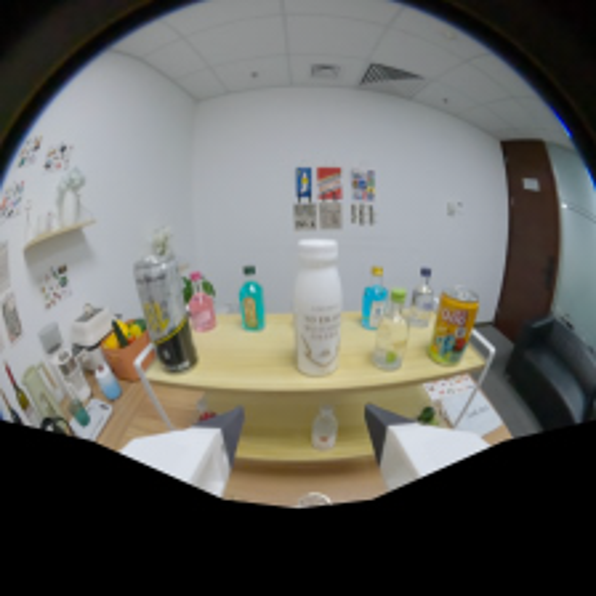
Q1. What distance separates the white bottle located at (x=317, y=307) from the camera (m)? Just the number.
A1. 0.227

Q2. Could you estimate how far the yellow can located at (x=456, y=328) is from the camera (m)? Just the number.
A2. 0.228

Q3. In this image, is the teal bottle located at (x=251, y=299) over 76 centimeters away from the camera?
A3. nope

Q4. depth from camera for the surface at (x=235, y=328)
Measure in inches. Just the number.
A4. 14.7

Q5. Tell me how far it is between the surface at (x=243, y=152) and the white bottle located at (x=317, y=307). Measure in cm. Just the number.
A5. 203.3

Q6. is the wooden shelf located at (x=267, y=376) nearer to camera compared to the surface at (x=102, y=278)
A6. yep

